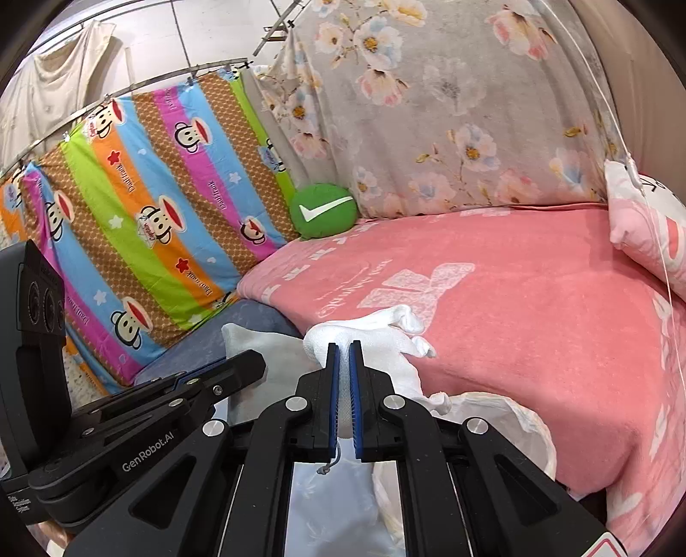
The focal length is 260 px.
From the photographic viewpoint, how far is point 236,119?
1.069 meters

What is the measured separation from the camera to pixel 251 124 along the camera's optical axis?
1126 millimetres

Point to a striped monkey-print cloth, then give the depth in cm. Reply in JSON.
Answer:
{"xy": [142, 206], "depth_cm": 83.2}

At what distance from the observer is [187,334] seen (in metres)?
1.075

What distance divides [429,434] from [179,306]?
4.022 ft

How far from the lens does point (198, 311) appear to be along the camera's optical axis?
1.101 meters

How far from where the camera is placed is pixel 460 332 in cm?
44.7

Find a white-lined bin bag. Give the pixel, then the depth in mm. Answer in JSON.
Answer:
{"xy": [506, 420], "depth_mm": 318}

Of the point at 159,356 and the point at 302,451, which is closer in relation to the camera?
the point at 302,451

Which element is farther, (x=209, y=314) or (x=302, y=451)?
(x=209, y=314)

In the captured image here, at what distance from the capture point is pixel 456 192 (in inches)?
35.62

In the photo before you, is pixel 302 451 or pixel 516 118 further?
pixel 516 118

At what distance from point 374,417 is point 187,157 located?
1.285m

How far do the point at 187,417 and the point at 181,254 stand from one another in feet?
3.750

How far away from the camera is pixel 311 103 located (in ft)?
3.314

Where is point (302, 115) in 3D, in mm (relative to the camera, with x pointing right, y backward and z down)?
(-203, -1074, -835)

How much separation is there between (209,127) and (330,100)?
0.599 metres

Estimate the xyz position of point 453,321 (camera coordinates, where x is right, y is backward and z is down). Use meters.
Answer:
(0.207, -0.477, 0.065)

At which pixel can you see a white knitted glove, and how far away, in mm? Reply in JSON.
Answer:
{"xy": [377, 339], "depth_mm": 138}

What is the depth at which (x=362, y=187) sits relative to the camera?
120.7 centimetres
